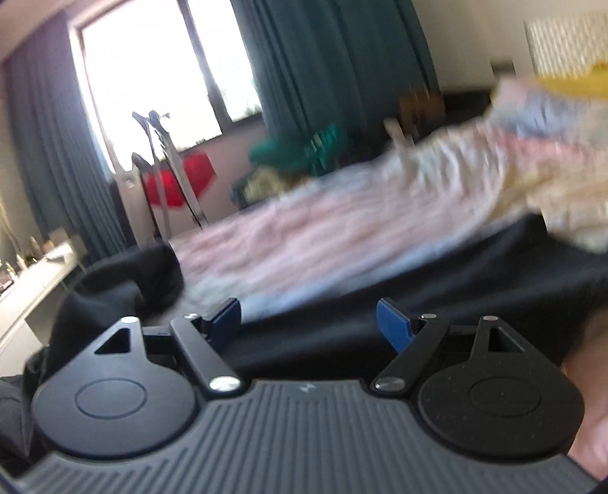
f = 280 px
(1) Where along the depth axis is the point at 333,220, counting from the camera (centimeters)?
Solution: approximately 55.7 cm
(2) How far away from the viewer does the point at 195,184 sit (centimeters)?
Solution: approximately 129.0 cm
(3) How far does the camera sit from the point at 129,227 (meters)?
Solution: approximately 1.022 m
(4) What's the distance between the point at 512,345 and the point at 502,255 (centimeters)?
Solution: approximately 28.8 cm
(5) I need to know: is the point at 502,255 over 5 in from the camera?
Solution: yes
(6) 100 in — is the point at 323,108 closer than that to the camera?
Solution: yes
